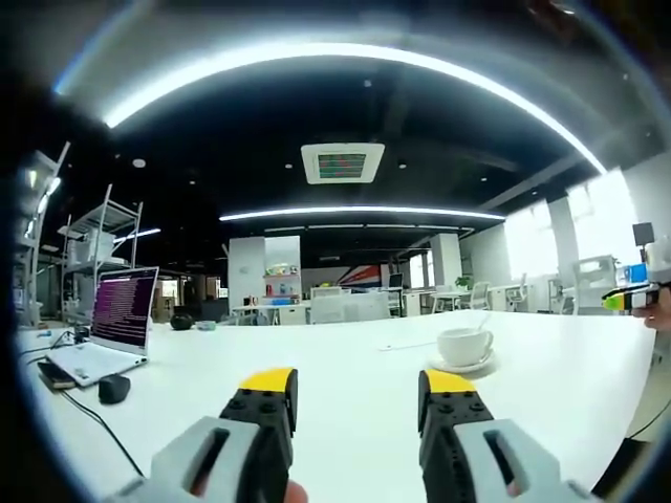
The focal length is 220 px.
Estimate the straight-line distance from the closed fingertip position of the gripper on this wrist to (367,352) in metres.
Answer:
0.48

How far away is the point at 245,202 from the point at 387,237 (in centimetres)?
368.7

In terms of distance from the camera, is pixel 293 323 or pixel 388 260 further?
pixel 388 260

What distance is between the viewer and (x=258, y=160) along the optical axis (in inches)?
97.16

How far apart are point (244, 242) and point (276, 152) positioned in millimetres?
3560

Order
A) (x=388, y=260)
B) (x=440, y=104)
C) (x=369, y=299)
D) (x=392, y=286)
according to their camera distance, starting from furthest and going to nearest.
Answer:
(x=388, y=260), (x=392, y=286), (x=440, y=104), (x=369, y=299)

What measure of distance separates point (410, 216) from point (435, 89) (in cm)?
361.9

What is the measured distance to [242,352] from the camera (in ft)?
1.88

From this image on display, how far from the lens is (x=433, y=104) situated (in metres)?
1.70

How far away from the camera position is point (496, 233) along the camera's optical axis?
518.1 centimetres

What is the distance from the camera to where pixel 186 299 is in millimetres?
4314

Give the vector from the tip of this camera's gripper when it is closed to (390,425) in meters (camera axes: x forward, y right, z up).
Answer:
(0.095, 0.050, -0.137)

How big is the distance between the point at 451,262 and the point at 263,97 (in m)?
5.84

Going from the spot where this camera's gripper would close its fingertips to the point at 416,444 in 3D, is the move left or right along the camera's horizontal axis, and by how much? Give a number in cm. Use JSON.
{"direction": "right", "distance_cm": 7.1}

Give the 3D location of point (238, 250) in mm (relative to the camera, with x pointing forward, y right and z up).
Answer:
(5269, -2956, 536)

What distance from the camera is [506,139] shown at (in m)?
2.03

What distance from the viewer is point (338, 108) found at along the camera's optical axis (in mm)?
1797

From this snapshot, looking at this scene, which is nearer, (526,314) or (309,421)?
(309,421)

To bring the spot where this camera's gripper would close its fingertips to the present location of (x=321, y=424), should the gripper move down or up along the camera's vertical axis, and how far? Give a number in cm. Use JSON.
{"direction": "down", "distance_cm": 14.4}

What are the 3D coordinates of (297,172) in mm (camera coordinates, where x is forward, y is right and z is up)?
(2890, -776, 1419)

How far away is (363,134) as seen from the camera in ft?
7.33

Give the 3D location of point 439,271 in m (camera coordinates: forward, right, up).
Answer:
(5.839, 2.458, -0.015)

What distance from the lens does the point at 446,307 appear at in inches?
176.09

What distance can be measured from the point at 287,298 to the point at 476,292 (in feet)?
11.58

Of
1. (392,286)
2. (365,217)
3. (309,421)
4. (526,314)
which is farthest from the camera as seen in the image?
(365,217)

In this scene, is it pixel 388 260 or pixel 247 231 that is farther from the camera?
pixel 388 260

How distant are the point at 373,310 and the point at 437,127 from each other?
2227 millimetres
